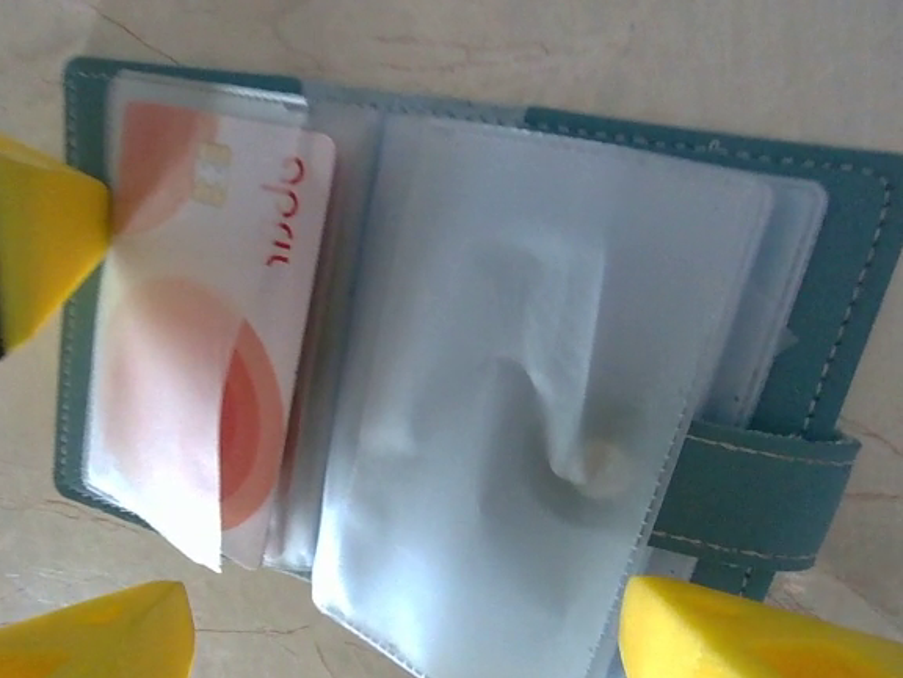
- If the robot picked up the orange-red credit card located at <198, 361>, would it need to carry it left or right to reach the teal card holder located at <825, 236>?
- Right.
- With respect to the teal card holder located at <825, 236>, does the orange-red credit card located at <198, 361> appear down or up in the frame?
- Down.
